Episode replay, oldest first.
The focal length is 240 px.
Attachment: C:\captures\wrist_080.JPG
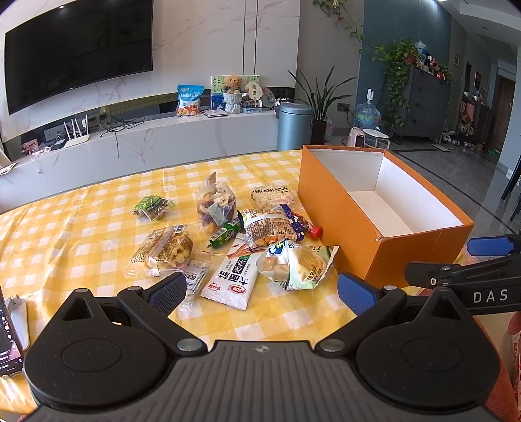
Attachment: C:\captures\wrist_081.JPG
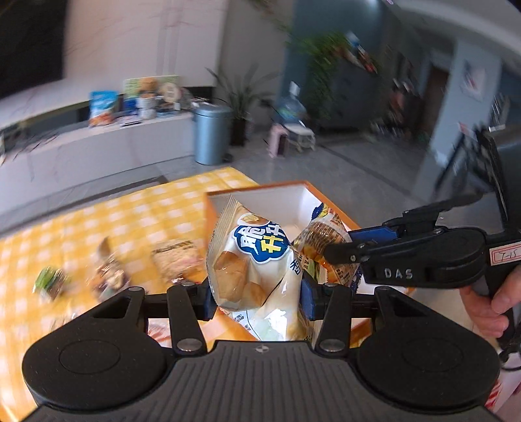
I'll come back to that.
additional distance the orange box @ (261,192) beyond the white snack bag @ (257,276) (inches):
13
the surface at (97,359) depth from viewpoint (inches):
2
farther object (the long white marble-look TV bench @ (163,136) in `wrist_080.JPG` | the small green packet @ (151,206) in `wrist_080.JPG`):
long white marble-look TV bench
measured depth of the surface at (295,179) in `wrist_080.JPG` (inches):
24
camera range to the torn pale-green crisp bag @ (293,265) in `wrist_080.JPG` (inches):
12
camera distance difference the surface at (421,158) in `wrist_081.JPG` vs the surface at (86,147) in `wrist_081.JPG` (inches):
72
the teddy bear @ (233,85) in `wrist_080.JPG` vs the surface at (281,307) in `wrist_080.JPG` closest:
surface at (281,307) in `wrist_080.JPG`
